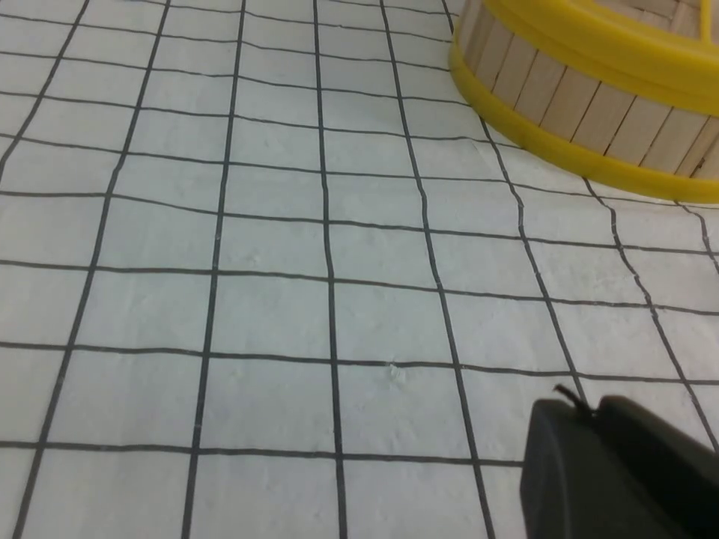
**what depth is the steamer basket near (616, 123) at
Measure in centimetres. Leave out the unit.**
36.3

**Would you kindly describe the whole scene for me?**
A white surface covered with a grid of dark, slightly wavy lines fills most of the view. At the top right is part of a round object with pale, wood-like slatted sides and yellow bands, cut off by the edge of the photo. A dark, blurry part, likely the gripper's own finger, pokes in at the bottom right.

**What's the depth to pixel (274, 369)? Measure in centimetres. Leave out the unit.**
24.7

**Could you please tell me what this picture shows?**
It shows a white surface marked with a grid of dark lines, with part of a round yellow-rimmed object with pale, slatted sides at the top right and a dark gripper tip at the bottom right.

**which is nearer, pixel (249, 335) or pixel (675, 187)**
pixel (249, 335)

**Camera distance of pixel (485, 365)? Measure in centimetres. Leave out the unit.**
27.0

